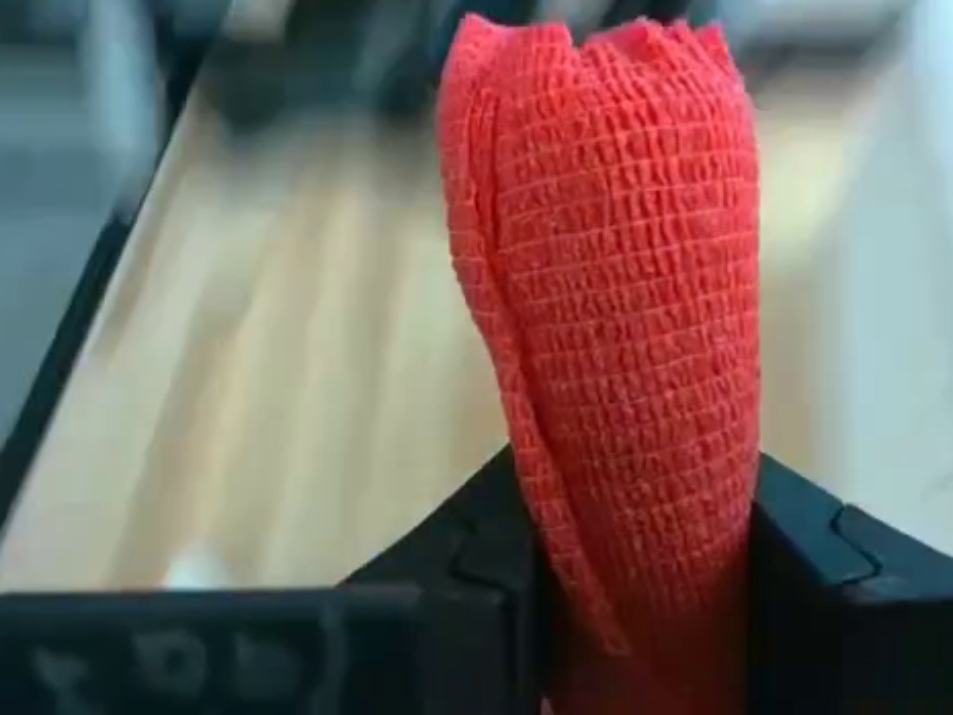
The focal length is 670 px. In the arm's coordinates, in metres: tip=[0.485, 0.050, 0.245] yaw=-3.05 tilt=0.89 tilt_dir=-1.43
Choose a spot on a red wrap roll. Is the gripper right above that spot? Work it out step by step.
Red wrap roll: pixel (611, 285)
Spot straight below the gripper: (642, 458)
Gap right in the picture ~ -0.004 m
Gap up in the picture ~ -0.001 m
Picture right, in the arm's axes = (cos(yaw), sin(yaw)) = (cos(-3.05), sin(-3.05)) = (-0.996, -0.091)
Picture up, in the arm's axes = (-sin(yaw), cos(yaw)) = (0.091, -0.996)
Move = gap right * picture right + gap up * picture up = -0.004 * (-0.996, -0.091) + (-0.001) * (0.091, -0.996) = (0.004, 0.001) m
Goal = tip + move = (0.485, 0.050) + (0.004, 0.001) = (0.489, 0.051) m
Length of the move = sqrt(0.004**2 + 0.001**2) = 0.004 m
Lined up (within 0.02 m)? 0.004 < 0.02, so yes
